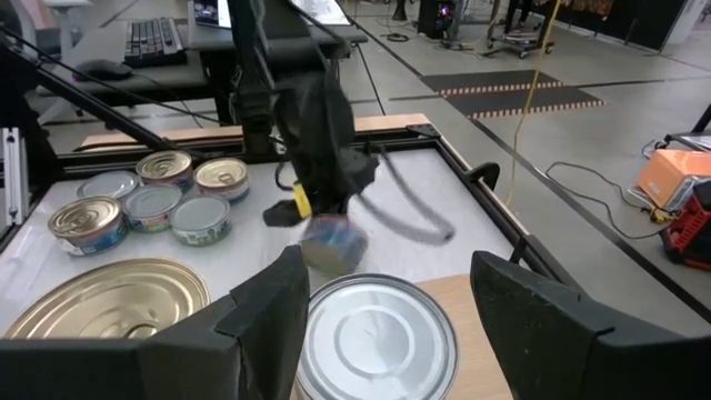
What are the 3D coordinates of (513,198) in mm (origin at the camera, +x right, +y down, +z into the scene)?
(947, -30, 2202)

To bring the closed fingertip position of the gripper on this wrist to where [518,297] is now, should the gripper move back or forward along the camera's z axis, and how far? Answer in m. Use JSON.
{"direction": "back", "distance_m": 0.027}

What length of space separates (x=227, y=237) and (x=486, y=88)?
12.188 feet

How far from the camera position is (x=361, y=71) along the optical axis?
12.969 ft

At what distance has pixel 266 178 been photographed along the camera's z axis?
680 millimetres

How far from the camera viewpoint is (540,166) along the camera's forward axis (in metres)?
2.53

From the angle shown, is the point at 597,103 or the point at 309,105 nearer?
the point at 309,105

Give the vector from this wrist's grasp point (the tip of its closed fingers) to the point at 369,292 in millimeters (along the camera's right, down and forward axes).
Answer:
(-5, 34, 102)

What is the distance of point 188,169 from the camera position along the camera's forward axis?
24.47 inches

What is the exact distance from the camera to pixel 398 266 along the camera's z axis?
0.52 m

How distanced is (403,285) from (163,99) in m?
0.91

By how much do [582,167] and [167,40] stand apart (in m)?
2.62

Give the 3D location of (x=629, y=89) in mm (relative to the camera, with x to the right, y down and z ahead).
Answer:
(2872, -1211, 3789)

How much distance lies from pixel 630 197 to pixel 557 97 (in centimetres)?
169.6

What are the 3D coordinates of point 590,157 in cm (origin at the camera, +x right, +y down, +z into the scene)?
(171.3, -34.1, 264.8)

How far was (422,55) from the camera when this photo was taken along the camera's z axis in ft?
15.12

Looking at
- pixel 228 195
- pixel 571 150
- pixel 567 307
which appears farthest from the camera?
pixel 571 150

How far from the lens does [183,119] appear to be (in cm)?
89.7

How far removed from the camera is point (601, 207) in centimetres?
215.8

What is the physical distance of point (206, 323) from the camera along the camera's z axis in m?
0.06

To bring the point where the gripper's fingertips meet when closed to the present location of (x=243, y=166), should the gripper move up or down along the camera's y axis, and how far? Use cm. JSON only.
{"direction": "up", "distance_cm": 8.4}

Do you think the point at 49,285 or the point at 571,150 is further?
the point at 571,150

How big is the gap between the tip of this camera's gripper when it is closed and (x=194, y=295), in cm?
11.9

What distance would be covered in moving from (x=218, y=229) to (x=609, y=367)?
0.54 metres

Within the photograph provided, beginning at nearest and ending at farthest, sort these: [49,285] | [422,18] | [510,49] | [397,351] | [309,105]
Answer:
[397,351] < [309,105] < [49,285] < [510,49] < [422,18]

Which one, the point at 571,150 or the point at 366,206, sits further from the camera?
the point at 571,150

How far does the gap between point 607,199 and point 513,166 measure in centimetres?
59.1
